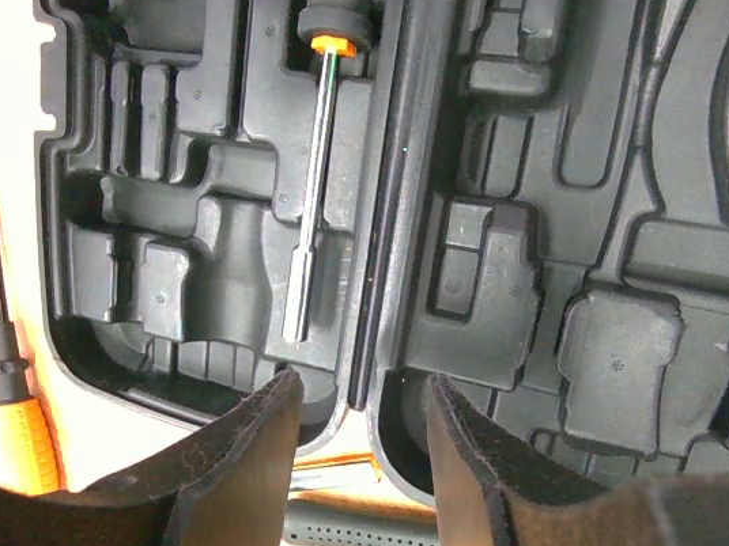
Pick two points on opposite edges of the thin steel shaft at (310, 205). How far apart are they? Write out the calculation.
Actual span ≈ 10.2 cm
Opposite edges: (293, 341), (330, 49)
Span in pixels = √((330 - 293)² + (341 - 49)²) = 294 px
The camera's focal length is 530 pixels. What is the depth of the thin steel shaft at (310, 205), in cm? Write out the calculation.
Distance from the camera = focal length × actual span / span in pixels = 530 × 10.2 / 294 = 18.4 cm
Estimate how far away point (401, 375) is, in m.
0.19
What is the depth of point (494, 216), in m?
0.17
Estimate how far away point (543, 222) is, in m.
0.18
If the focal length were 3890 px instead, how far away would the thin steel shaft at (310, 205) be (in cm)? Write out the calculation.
Distance from the camera = focal length × actual span / span in pixels = 3890 × 10.2 / 294 = 135.0 cm
